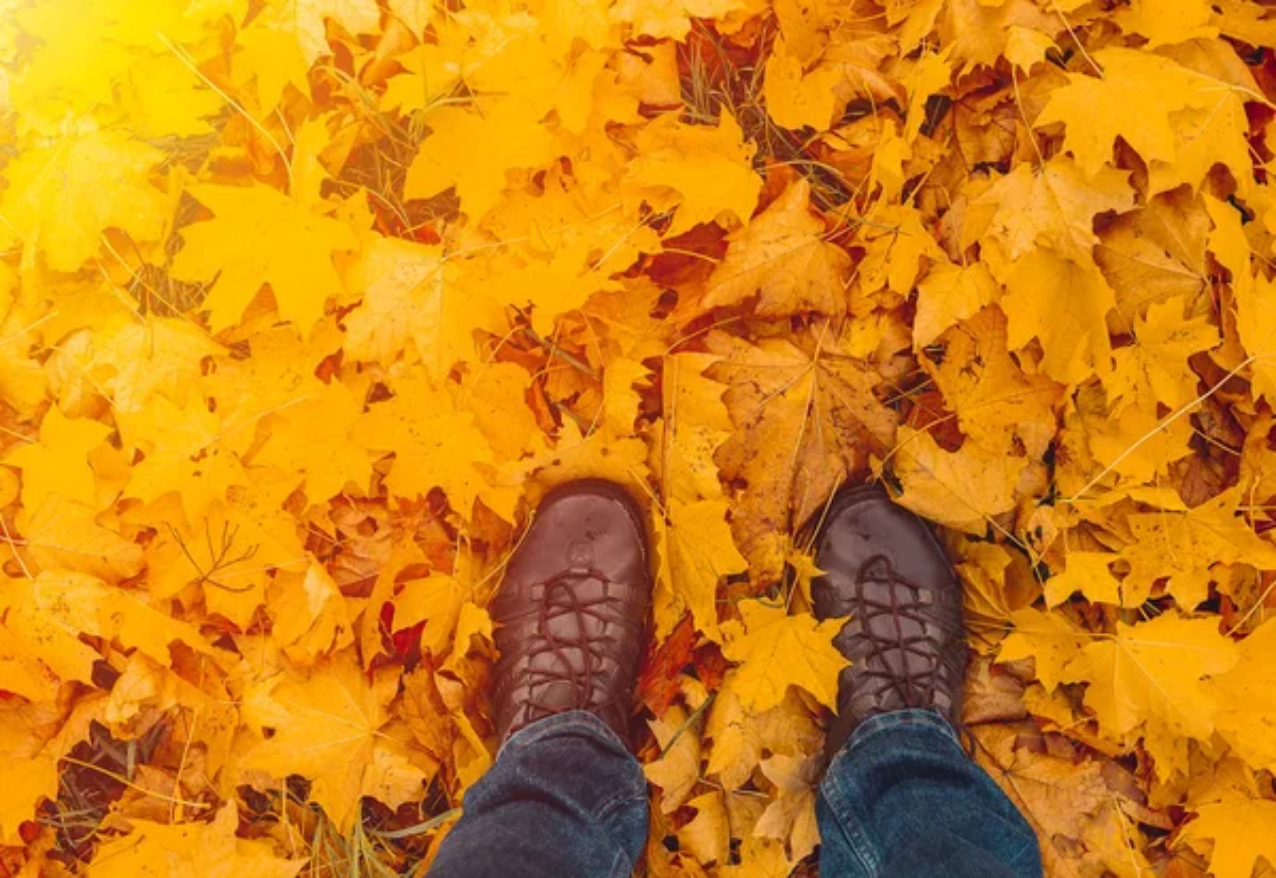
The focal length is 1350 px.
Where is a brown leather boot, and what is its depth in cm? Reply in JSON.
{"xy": [573, 611], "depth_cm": 102.5}
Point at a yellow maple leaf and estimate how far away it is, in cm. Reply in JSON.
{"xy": [792, 432], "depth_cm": 96.5}
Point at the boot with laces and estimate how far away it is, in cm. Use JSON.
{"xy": [887, 611], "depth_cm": 101.4}
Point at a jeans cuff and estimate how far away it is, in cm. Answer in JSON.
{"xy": [564, 725], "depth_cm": 98.7}
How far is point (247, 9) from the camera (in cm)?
90.7
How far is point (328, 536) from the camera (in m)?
0.992
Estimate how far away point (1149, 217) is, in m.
0.914
